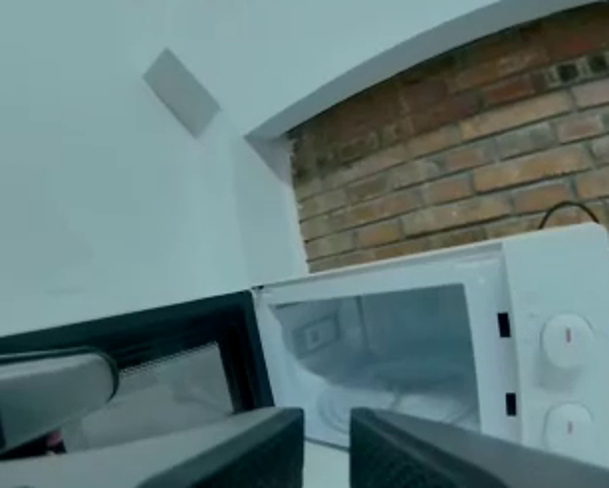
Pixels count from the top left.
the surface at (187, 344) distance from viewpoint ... 35 centimetres
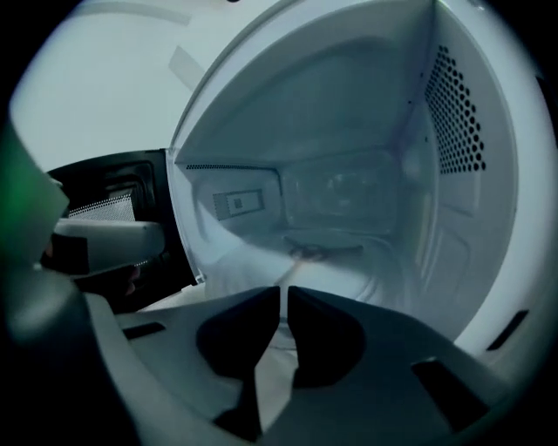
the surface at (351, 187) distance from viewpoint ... 26 centimetres
